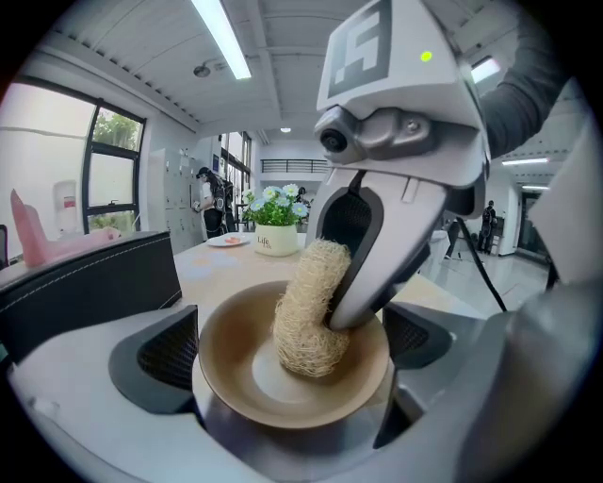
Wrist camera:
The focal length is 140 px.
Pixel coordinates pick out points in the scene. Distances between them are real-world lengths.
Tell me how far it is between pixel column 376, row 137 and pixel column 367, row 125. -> The distance is about 1.5 centimetres.
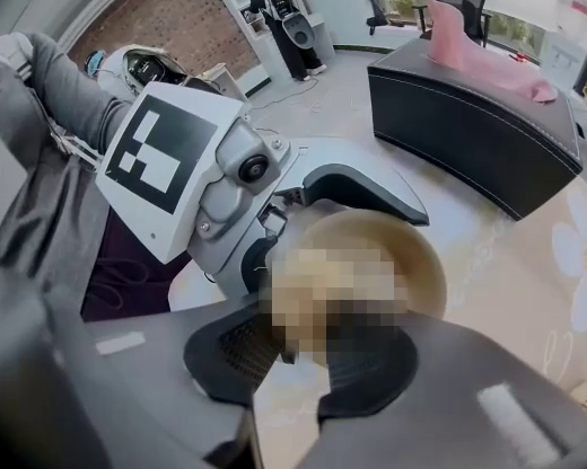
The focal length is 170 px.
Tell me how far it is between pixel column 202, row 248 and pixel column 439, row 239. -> The distance is about 20.0 centimetres.
